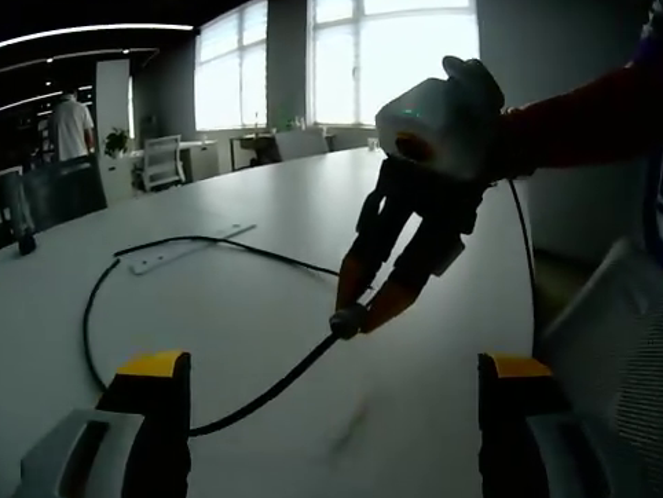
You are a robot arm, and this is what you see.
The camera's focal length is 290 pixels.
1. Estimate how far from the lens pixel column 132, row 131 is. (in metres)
5.322 m
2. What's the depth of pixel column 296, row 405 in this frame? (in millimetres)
242 mm
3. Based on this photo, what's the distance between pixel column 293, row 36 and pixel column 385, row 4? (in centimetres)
121.4 cm
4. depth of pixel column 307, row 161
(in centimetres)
146.6 cm
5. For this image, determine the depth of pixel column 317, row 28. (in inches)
101.6 in
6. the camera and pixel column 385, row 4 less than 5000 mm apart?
Yes
